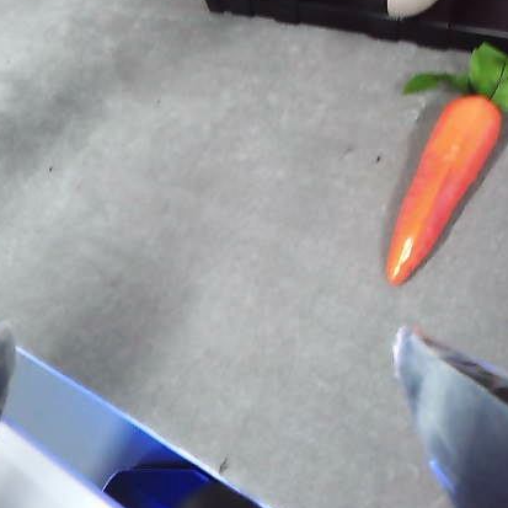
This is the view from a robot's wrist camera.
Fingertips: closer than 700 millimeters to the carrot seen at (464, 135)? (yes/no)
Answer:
Yes
